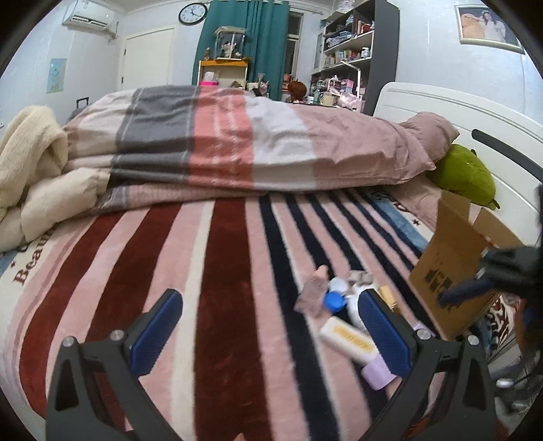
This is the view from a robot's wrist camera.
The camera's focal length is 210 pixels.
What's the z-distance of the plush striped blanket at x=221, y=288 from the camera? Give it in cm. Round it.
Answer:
Its depth is about 28 cm.
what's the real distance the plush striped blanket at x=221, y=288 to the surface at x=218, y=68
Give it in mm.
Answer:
About 2837 mm, straight-line.
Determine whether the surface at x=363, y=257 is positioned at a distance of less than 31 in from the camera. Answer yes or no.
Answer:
yes
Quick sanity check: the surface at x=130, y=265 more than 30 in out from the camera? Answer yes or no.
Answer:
no
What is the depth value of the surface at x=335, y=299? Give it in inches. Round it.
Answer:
Approximately 11 in.
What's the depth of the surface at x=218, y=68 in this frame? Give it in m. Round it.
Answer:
It's roughly 2.02 m from the lens.
